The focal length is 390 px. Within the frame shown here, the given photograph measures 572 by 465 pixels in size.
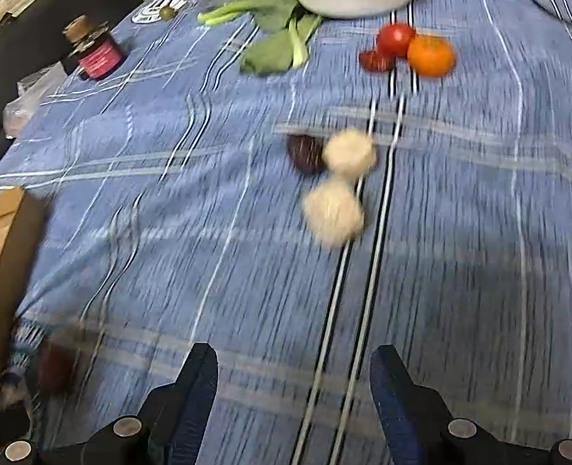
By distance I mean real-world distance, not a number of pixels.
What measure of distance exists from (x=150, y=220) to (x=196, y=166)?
0.048 meters

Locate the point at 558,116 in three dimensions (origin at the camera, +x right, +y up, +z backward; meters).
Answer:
(0.155, 0.069, -0.173)

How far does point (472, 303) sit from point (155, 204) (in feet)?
0.661

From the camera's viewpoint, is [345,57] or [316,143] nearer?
[316,143]

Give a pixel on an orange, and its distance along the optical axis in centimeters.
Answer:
(430, 55), 22.5 centimeters

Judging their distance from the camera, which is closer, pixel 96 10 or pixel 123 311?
pixel 123 311

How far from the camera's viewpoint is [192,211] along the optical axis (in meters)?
0.240

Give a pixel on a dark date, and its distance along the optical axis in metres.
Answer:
[305,152], 0.214 metres

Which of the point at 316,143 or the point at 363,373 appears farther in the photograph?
the point at 316,143

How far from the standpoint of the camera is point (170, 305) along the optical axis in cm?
20.6

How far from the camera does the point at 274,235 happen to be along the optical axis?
0.686ft

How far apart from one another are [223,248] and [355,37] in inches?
8.30

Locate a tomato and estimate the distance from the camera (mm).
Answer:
(394, 38), 245 mm

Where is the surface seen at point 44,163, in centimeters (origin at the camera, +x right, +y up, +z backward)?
(-26.2, 7.8, -35.6)

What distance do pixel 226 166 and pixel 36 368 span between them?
0.191 metres

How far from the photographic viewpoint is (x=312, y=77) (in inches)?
10.84

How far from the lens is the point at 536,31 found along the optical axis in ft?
0.725

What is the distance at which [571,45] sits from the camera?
0.206m

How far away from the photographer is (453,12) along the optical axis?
0.905ft

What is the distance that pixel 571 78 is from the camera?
0.587ft
